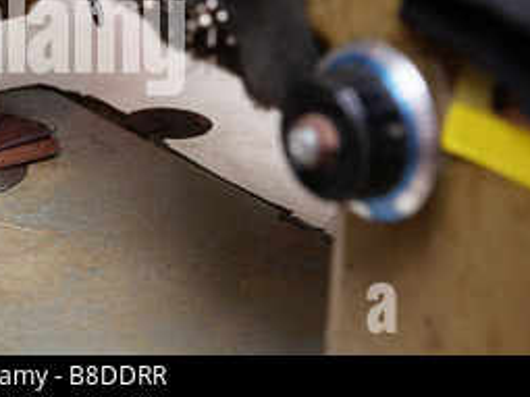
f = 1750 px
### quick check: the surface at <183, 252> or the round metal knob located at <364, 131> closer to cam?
the round metal knob located at <364, 131>

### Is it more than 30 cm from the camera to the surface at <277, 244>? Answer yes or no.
yes

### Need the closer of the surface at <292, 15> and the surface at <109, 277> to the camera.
the surface at <292, 15>

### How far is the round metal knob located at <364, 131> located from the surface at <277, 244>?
~19.3 cm

